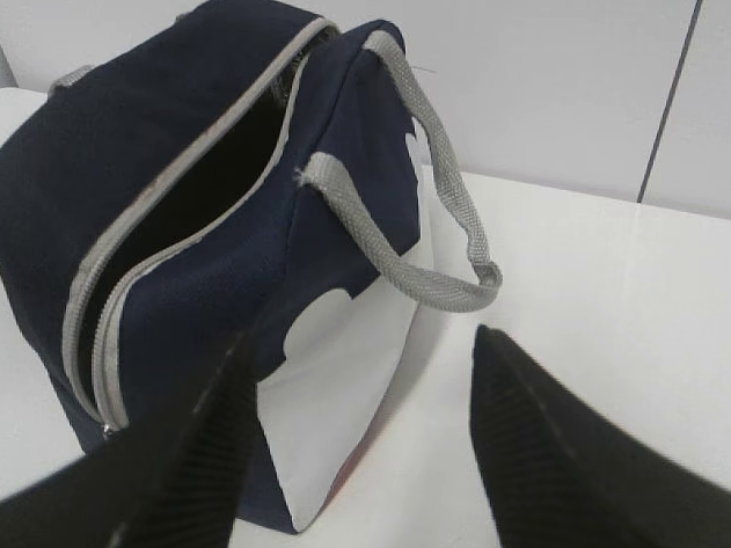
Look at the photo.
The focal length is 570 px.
(1) how far apart the spot at [568, 399] and the white panel at [343, 391]
(Unit: cm) Just the number.
Solution: 20.2
(2) is the spot at [585, 501] more distant from the lens than the white panel at [343, 391]
Solution: nope
(3) What's farther from the viewpoint: the spot at [155, 27] or the spot at [568, 399]?
Solution: spot at [155, 27]
(4) Is it the case that the spot at [52, 421] is closer to the camera than the spot at [503, 374]?
Solution: nope
(5) Check whether the distance from the camera to the spot at [673, 224] is below 20 cm.
Solution: nope
